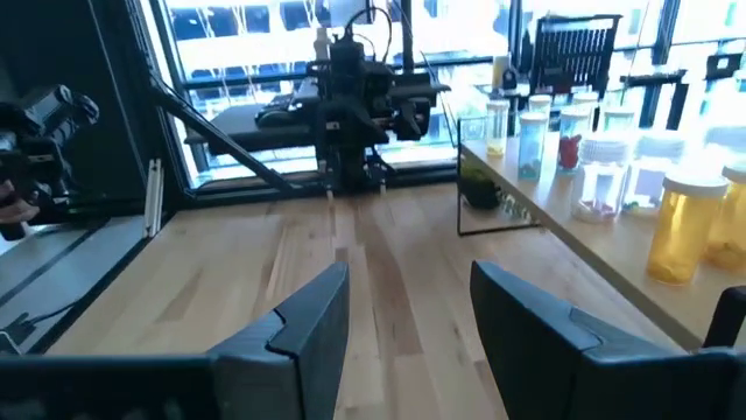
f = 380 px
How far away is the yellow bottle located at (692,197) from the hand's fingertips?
172 mm
